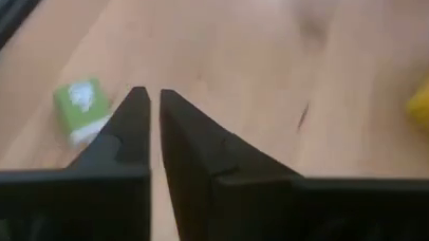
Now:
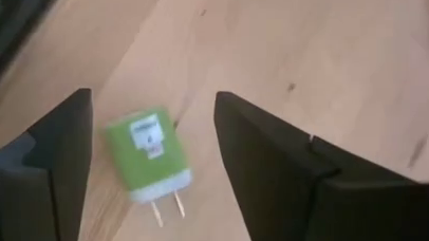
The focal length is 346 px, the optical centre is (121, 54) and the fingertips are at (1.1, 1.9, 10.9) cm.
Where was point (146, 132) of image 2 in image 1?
[79, 93]
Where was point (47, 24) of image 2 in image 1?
[17, 34]
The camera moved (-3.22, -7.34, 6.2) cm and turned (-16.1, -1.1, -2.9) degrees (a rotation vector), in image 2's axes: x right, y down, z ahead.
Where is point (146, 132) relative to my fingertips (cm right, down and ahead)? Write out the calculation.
Same point in image 1: (79, 93)
Lens distortion: small
Without the rotation = (79, 93) rotated by (16.1, 1.1, 2.9) degrees = (86, -7)
Shift in y = -7 - 132 = -139 px
Pixels from centre = -7 - 54 = -61 px
Depth = (focal length · move down - pixels from centre · move ahead) / shift = (346 · (-7.34) - (-61) · 6.2) / (-139) = (-2539.64 - (-378.2)) / (-139) = -2161.44 / (-139) = 15.5 cm
Right of the camera = (x - centre x) · depth / focal length = (146 - 121) · 15.5 / 346 = 1.1 cm
Down from the camera = (y - centre y) · depth / focal length = (132 - 54) · 15.5 / 346 = 3.5 cm
Offset = (right, down, depth) - fingertips = (1.1, 3.5, 15.5) - (1.1, 1.9, 10.9) = (0.0, 1.6, 4.6) cm
Between the fingers? no
